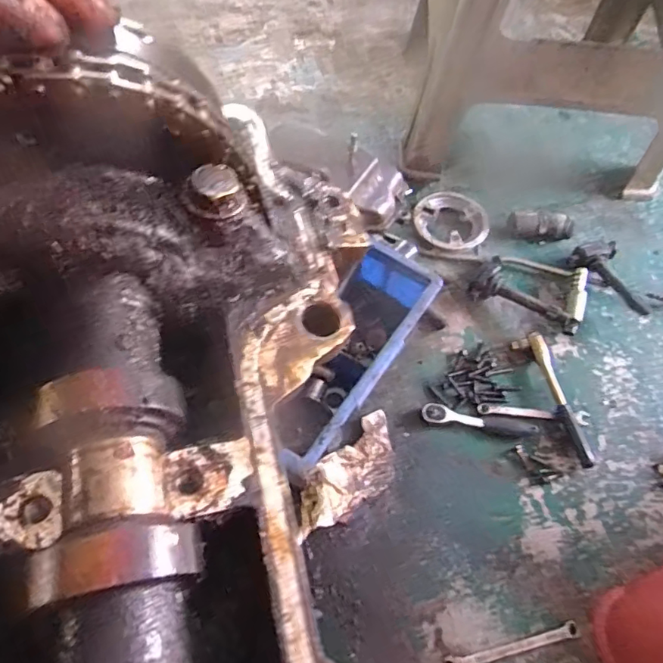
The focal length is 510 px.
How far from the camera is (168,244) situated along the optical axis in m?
0.137

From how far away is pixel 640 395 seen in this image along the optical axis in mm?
689

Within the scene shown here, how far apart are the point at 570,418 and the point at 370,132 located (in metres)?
0.610

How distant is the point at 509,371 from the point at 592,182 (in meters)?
0.419

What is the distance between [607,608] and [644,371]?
1.057 feet

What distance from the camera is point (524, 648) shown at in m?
0.541

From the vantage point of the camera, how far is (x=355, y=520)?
0.609 metres

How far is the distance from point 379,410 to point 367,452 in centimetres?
6.3

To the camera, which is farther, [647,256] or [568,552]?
[647,256]

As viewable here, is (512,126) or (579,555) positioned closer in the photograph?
(579,555)

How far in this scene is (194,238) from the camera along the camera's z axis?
0.461 ft

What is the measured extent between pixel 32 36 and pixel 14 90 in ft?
0.041

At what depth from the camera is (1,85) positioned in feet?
0.377

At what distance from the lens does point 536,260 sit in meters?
0.792

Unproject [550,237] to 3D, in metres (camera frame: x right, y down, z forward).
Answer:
(0.354, -0.152, 0.820)

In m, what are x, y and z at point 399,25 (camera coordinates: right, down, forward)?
(0.150, -0.672, 1.115)

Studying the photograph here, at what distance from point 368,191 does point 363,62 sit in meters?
0.547

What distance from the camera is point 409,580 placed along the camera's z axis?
0.576m

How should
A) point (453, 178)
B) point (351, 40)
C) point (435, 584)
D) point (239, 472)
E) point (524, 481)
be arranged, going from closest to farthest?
1. point (239, 472)
2. point (435, 584)
3. point (524, 481)
4. point (453, 178)
5. point (351, 40)

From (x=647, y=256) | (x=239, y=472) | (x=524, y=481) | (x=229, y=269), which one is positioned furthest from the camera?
(x=647, y=256)

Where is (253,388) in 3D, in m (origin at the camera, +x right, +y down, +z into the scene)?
(-0.022, 0.016, 0.141)

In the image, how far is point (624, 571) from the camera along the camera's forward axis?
0.577 meters

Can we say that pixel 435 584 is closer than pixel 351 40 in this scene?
Yes
